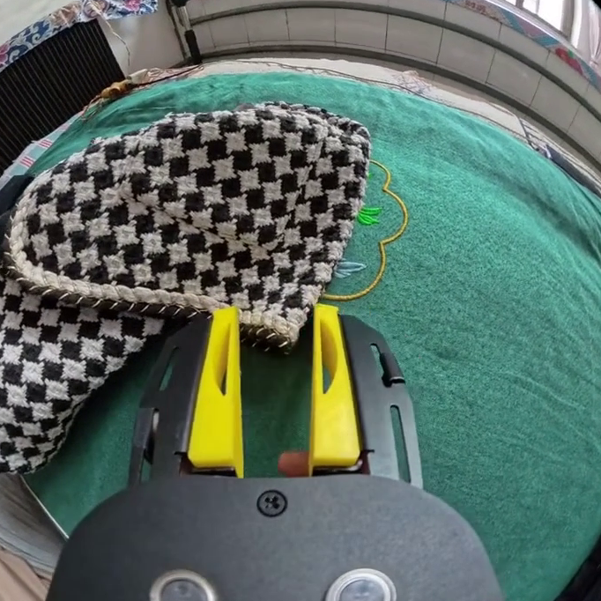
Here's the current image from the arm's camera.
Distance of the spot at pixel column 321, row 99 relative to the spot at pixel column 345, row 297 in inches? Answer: roughly 13.7 inches
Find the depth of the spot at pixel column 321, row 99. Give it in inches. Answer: It's roughly 12.7 inches from the lens.
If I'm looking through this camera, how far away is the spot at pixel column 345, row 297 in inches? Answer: 7.0 inches from the camera.
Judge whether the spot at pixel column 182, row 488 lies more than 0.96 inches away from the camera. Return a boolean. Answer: true
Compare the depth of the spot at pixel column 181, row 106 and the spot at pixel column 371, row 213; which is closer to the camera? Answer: The spot at pixel column 371, row 213, I think.
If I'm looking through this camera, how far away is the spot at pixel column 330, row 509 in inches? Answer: It's about 1.7 inches away.
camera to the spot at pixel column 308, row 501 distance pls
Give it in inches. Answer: That's 1.7 inches.
